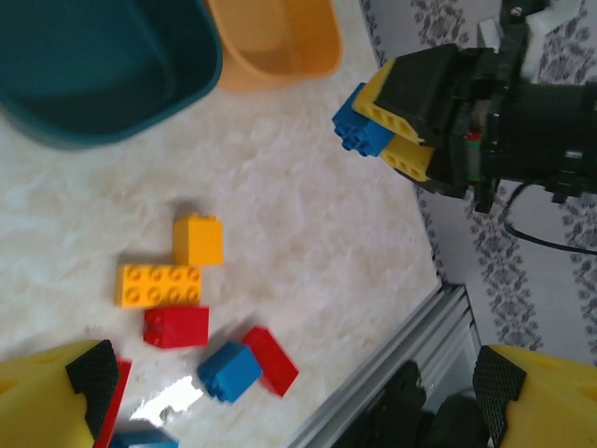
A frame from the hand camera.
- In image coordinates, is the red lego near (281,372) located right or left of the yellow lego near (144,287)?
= right
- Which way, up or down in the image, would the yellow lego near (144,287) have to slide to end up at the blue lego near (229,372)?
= down
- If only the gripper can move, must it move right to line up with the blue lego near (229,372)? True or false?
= False
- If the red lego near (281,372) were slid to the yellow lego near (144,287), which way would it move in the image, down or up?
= up
